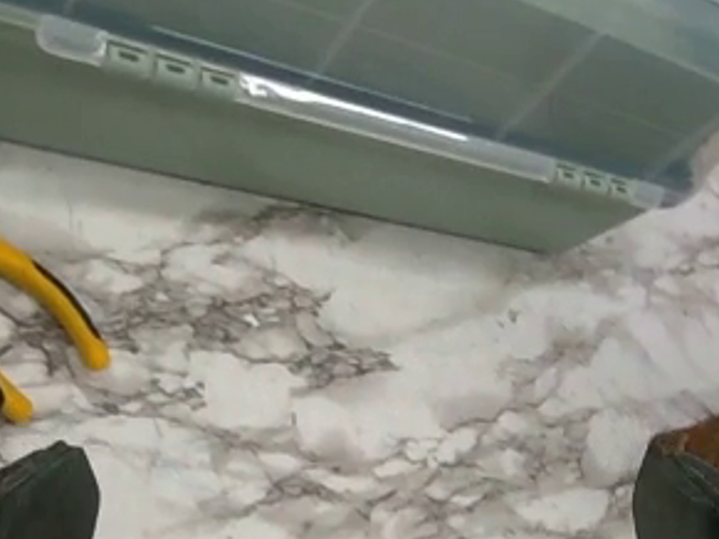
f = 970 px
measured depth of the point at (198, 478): 18 in.
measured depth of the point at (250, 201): 22 in.
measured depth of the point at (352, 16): 17 in.
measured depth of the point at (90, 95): 18 in.
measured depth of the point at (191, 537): 18 in.
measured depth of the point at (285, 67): 17 in.
